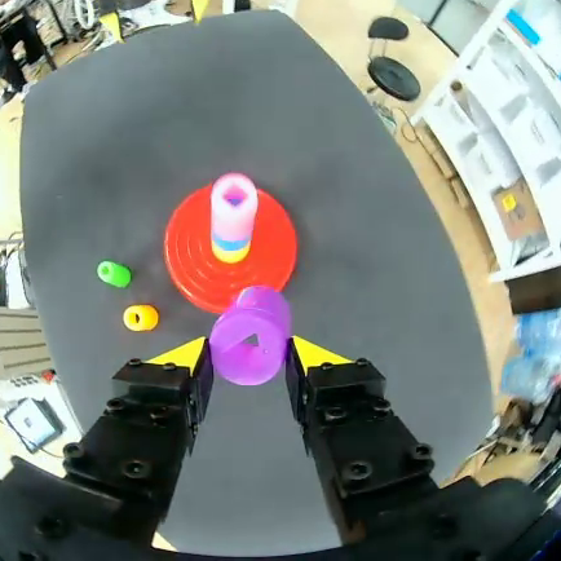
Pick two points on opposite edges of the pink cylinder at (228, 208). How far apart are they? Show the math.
Actual size ≈ 3.5 cm
Endpoints: (211, 208), (256, 208)
Size in pixels = 256 - 211 = 45 px
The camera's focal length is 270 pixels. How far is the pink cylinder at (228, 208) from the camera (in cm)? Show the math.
Depth = focal length · actual size / size in pixels = 270 · 3.5 / 45 = 21.0 cm
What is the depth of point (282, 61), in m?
0.47
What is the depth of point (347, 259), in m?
0.37
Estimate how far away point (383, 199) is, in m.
0.41
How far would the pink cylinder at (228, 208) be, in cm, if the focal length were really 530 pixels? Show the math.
Depth = focal length · actual size / size in pixels = 530 · 3.5 / 45 = 41.2 cm
